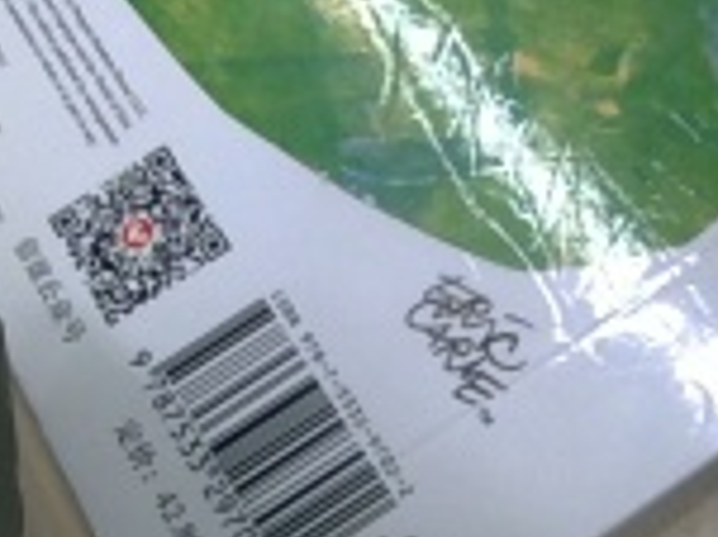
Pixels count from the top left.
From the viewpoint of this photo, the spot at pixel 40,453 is 118 mm away.
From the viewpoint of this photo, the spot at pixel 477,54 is 120 mm away.
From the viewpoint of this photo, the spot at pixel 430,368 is 107 mm away.
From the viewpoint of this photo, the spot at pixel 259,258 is 116 mm away.
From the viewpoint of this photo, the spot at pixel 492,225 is 113 mm away.
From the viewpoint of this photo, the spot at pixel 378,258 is 114 mm away.
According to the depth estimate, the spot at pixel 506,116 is 117 mm from the camera.
